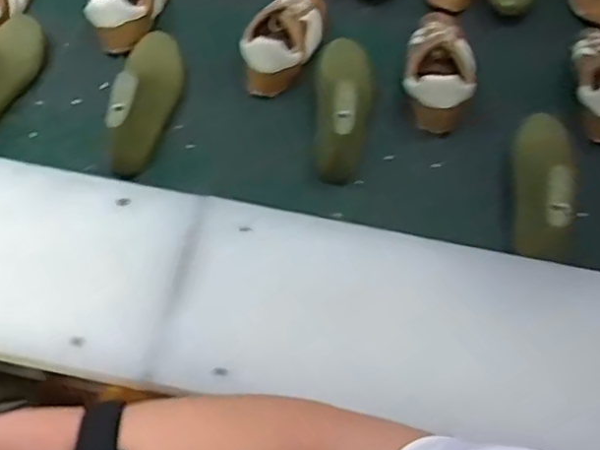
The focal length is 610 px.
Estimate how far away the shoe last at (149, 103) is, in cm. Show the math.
Endpoints: (176, 39), (111, 170)
Real size ≈ 20.0 cm
Size in the image = sqrt((176 - 111)^2 + (170 - 39)^2) = 146 px
Depth = focal length * real size / size in the image = 610 * 20.0 / 146 = 83.6 cm
